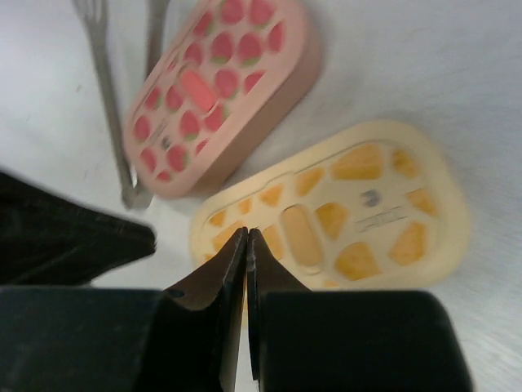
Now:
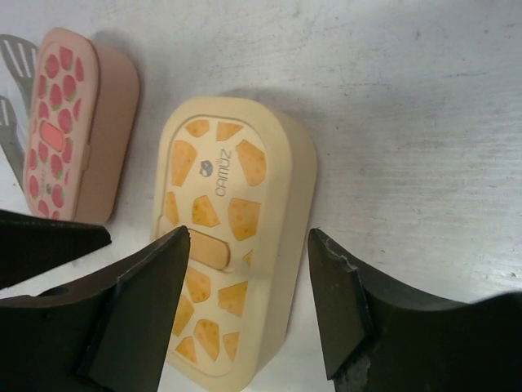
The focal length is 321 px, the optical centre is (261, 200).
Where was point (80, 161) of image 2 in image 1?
[230, 139]
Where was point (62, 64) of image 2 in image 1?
[250, 16]
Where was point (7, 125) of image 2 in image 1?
[97, 22]
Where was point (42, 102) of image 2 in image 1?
[196, 42]
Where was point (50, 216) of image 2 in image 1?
[156, 174]
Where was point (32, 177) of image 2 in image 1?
[143, 117]
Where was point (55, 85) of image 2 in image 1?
[226, 34]
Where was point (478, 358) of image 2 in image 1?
on the gripper
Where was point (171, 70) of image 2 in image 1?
[366, 79]
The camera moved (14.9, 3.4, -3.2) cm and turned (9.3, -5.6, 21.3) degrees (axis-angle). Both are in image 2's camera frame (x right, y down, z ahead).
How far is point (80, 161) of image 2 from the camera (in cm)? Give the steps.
Match in image 1: (230, 139)
Lens distortion: small
Without the rotation = (230, 139) rotated by (-9.3, 5.6, -21.3) degrees = (251, 200)
Disparity in x = 251 - 80 = 171 px
Pixels from centre = 251 - 261 = -10 px
Depth = (focal length * move right - pixels from centre * move ahead) / disparity = (321 * 14.9 - (-10) * (-3.2)) / 171 = (4782.9 - 32) / 171 = 4750.9 / 171 = 27.8 cm
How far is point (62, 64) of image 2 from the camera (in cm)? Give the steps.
Match in image 1: (250, 16)
Lens distortion: small
Without the rotation = (250, 16) rotated by (-9.3, 5.6, -21.3) degrees = (229, 89)
Disparity in x = 229 - 62 = 167 px
Pixels from centre = 229 - 261 = -32 px
Depth = (focal length * move right - pixels from centre * move ahead) / disparity = (321 * 14.9 - (-32) * (-3.2)) / 167 = (4782.9 - 102.4) / 167 = 4680.5 / 167 = 28.0 cm
